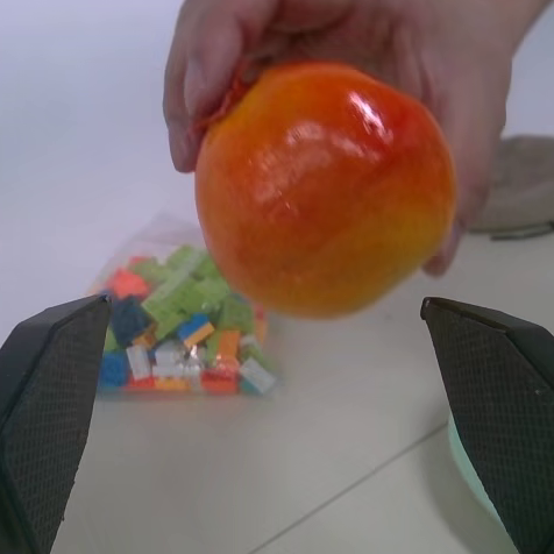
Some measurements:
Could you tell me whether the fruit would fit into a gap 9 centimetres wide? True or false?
true
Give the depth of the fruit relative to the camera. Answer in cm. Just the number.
10.0
